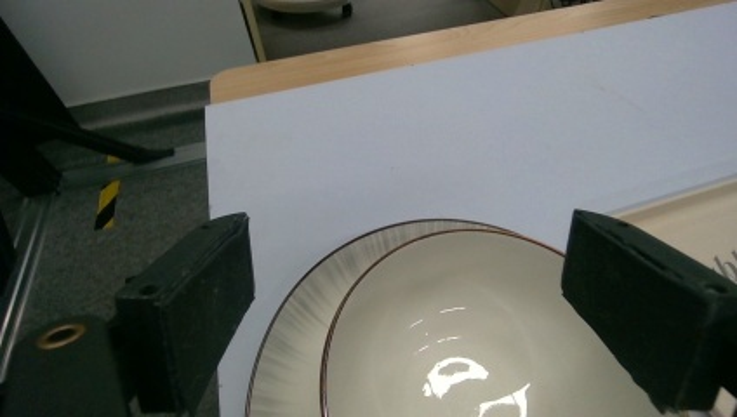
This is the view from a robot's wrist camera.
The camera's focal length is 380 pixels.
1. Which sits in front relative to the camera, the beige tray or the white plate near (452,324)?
white plate
